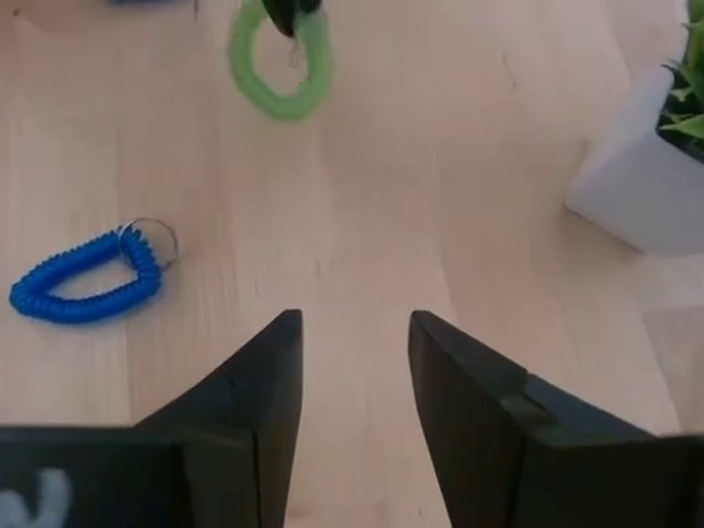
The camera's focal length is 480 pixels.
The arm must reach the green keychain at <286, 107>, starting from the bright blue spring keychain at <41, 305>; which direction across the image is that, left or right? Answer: Right.
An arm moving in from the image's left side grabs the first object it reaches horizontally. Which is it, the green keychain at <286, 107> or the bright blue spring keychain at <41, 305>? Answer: The bright blue spring keychain.
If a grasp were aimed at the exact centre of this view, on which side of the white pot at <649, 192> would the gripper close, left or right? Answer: Left.
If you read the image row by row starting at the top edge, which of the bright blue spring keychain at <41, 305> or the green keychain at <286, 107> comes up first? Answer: The green keychain.
